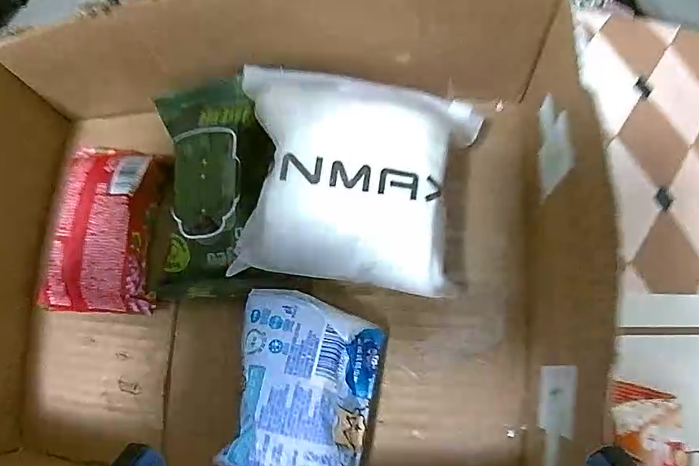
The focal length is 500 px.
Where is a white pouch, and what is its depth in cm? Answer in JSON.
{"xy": [351, 205], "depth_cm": 21.1}
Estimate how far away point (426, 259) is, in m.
0.220
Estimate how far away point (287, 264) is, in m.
0.224
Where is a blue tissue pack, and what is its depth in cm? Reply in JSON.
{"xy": [311, 360], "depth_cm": 22.5}
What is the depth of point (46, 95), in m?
0.256
